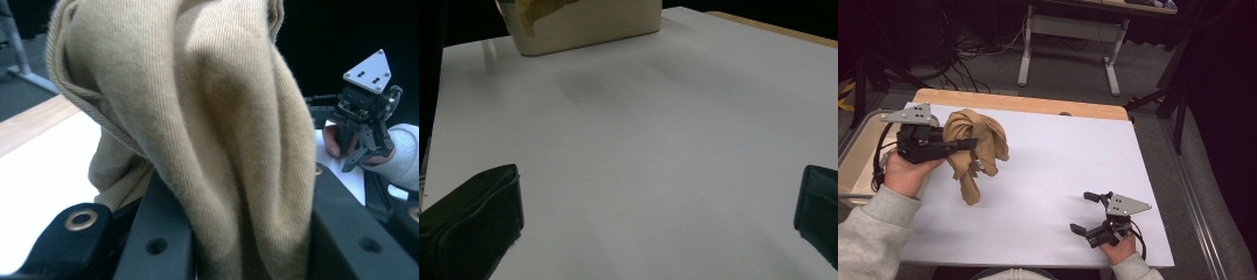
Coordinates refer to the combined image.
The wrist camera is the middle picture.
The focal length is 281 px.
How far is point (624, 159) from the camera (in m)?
0.221
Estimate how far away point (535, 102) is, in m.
0.304
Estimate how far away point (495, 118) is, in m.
0.281
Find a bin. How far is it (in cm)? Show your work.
Position in the image: (580, 25)
Edge pixels: (507, 28), (657, 28)
Size in the image = 657 - 507 = 150 px
Physical size ≈ 24.0 cm
Distance = focal length * physical size / size in the image = 281 * 24.0 / 150 = 45.0 cm
